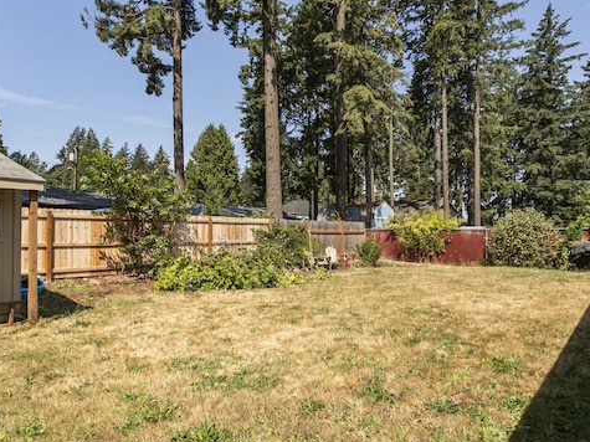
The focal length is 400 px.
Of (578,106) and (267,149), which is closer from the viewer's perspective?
(267,149)

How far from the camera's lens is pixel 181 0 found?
16.9 m

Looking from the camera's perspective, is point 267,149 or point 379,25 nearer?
point 267,149

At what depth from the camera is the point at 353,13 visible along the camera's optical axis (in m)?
18.0

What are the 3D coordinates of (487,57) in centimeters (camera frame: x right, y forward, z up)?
(1106, 2229, 938)

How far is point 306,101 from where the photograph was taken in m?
28.6

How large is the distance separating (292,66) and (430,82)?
889 centimetres

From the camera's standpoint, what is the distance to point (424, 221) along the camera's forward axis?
15.9 metres

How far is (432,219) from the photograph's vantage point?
15760mm

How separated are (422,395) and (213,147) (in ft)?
125

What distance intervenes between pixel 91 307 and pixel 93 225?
3.20 m

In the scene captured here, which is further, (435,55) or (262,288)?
(435,55)

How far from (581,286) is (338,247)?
820cm

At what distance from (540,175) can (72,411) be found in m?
34.9

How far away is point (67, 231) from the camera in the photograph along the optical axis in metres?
9.68

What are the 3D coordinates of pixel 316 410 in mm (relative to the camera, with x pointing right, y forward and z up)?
(179, 3311, -1564)

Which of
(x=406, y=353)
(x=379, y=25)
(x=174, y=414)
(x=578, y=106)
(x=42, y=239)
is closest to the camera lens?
(x=174, y=414)

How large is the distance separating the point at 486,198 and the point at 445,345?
33.0m

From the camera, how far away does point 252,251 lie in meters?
11.8

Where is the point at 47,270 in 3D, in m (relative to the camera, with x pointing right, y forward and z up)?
(-5.63, 9.38, -1.12)

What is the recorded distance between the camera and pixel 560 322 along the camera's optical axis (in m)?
5.90

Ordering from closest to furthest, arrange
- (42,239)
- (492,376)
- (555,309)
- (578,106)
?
(492,376)
(555,309)
(42,239)
(578,106)

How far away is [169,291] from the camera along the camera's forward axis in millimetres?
9313
